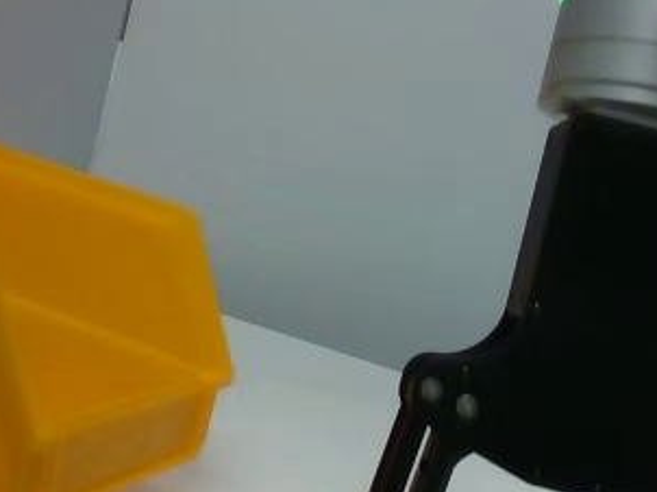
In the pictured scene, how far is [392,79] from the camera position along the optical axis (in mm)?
918

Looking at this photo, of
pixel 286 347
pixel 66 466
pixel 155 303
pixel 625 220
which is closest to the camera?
pixel 625 220

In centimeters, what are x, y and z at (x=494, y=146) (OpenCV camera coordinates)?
(11.6, -6.9, 93.2)

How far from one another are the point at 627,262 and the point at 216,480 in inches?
11.76

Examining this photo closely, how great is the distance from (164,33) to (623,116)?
0.607 metres

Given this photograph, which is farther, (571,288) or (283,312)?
(283,312)

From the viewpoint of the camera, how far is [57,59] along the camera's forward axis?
82.8 cm

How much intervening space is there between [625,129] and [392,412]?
1.459 ft

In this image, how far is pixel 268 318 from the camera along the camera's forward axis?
0.948 m

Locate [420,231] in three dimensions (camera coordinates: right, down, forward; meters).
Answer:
(0.065, -0.010, 0.941)

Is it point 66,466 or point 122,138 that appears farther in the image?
point 122,138

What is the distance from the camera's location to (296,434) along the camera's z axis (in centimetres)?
68.5

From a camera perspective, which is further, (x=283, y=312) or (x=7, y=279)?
(x=283, y=312)

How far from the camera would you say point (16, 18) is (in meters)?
0.764

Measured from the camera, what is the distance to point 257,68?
0.911 m

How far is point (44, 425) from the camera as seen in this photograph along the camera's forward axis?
423 mm

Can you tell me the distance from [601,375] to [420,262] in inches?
23.57

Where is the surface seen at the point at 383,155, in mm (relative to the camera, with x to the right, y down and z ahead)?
(39, -63, 929)

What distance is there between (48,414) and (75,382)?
0.019m

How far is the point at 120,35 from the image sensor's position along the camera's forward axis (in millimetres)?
901

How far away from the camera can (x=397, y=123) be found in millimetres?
925

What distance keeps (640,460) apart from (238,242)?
0.605m

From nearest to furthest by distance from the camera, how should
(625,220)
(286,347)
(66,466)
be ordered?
(625,220)
(66,466)
(286,347)
